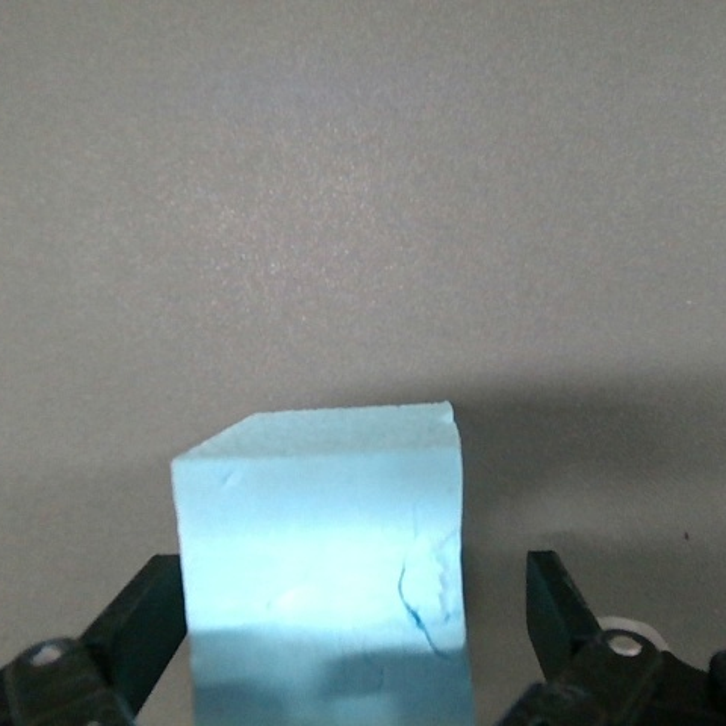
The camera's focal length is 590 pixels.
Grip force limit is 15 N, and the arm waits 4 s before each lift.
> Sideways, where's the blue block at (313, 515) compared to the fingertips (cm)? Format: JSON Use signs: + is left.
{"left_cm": 0.5}
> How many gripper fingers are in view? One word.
Two
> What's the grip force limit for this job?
15 N
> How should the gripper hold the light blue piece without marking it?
Close slowly with light force on its flat sides, since it looks like soft foam that could dent.
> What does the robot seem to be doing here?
Picking up or placing a block
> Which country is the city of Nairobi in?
Nairobi is in Kenya.
